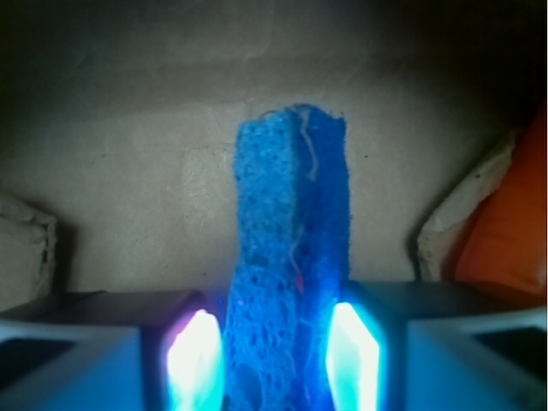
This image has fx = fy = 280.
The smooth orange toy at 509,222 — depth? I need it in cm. 6.1 cm.
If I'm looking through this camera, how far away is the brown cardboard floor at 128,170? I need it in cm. 7.9 cm.
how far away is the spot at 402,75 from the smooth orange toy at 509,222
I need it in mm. 47 mm.
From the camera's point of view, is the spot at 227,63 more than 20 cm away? No.
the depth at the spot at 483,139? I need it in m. 0.078 m.
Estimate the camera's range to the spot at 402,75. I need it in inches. 3.0 in.
